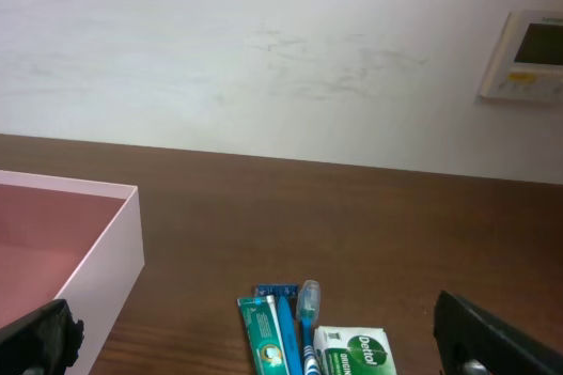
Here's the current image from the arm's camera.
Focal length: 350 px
[request] Is the blue toothbrush at (310, 294) positioned to the left or right of the gripper in this frame?
[reply] Right.
[request] Does the robot need to move its hand up or down, as its camera sees things, to point at the green Dettol soap pack?
[reply] Down.
[request] sideways move needed to align with the green Dettol soap pack?
[reply] Right: 8.2 cm.
[request] What forward distance along the gripper's axis separates the fingertips from the blue toothbrush at (310, 294)?
[reply] 17.0 cm.
[request] Please report the left/right offset of the toothpaste tube at (257, 308) from the gripper.
[reply] Right: 1.5 cm.
